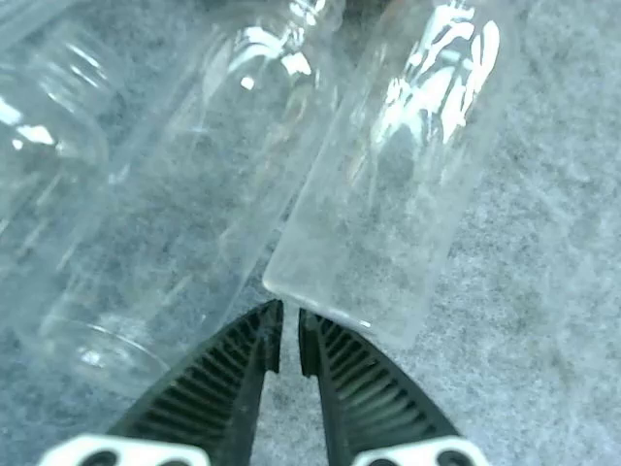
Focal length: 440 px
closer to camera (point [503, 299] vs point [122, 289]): point [122, 289]
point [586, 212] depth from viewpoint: 0.15 meters
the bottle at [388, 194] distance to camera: 0.14 meters
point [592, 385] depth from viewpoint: 0.15 meters
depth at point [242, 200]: 0.13 meters
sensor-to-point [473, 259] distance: 0.14 meters
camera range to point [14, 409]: 0.12 meters
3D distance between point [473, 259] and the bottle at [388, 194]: 0.04 meters
